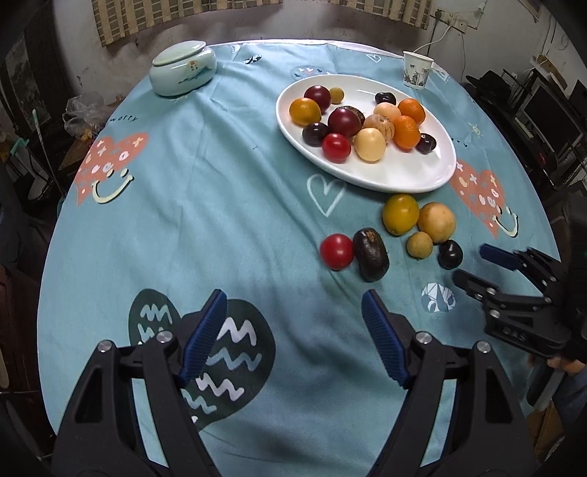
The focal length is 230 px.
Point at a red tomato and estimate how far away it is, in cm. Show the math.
Location: (337, 254)
Opposite edges: (325, 238), (350, 263)
Apparent size = sqrt((350 - 325)**2 + (263 - 238)**2) = 35 px
Physical size ~ 3.0 cm
Distance from the camera = focal length * physical size / apparent size = 230 * 3.0 / 35 = 19.7 cm
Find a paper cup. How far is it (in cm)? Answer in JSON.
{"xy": [416, 65], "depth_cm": 32.8}
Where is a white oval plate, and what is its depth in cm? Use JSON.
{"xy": [412, 173], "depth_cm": 25.0}
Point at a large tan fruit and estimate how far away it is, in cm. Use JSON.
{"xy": [437, 221], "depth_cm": 19.7}
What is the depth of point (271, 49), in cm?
41.9
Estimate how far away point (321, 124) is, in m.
0.239
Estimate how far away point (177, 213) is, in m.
0.214
